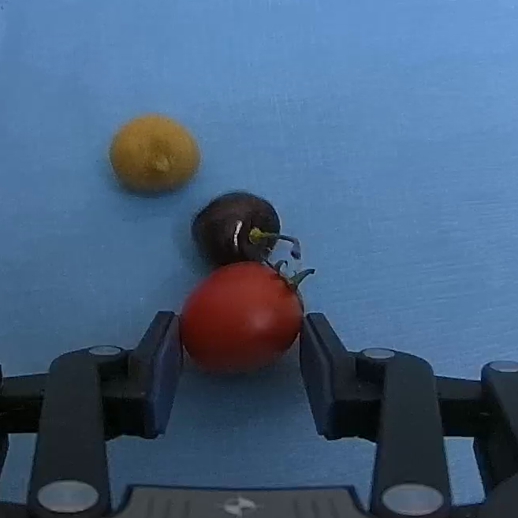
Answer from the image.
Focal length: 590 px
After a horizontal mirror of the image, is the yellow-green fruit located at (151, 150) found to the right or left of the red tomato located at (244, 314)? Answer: right
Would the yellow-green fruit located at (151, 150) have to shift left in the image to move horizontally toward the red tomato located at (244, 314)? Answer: no
